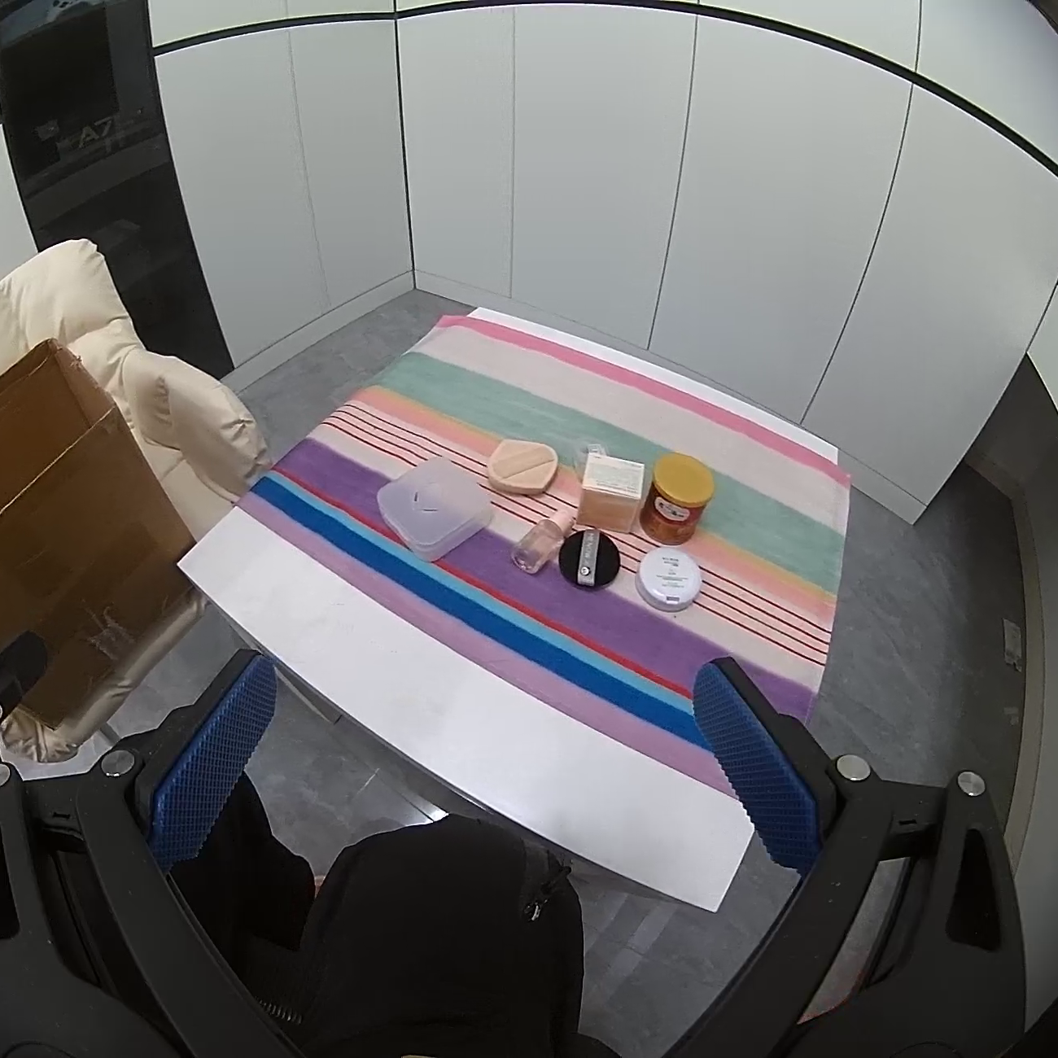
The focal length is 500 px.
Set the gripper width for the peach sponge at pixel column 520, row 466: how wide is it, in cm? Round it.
Around 7 cm, I'd say.
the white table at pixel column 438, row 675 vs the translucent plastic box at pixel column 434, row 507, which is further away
It would be the translucent plastic box.
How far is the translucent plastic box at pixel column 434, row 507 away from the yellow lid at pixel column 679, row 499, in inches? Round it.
Best guess: 8 in.
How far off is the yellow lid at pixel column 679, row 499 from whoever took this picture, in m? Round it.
I'd say 0.39 m.
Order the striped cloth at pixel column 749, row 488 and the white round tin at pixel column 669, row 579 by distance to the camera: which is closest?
Going with the white round tin.
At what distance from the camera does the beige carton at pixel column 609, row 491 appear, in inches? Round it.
Depth: 16 in.
